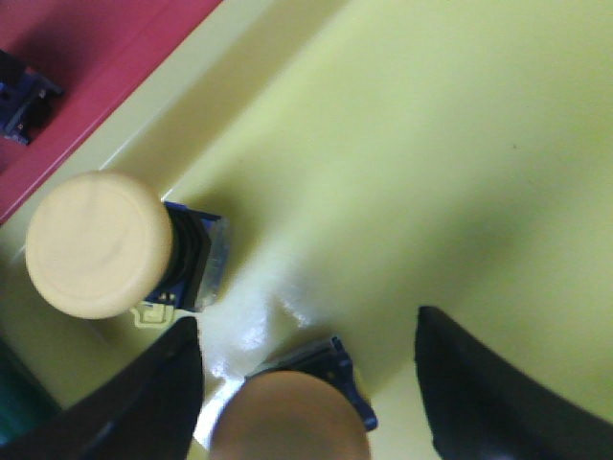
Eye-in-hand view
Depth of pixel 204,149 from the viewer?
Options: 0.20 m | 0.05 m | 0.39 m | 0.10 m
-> 0.20 m
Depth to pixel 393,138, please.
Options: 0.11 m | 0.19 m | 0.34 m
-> 0.19 m
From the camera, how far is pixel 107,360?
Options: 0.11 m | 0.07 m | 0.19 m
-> 0.19 m
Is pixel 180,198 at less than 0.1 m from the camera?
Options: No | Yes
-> No
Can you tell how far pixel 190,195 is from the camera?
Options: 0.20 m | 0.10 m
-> 0.20 m
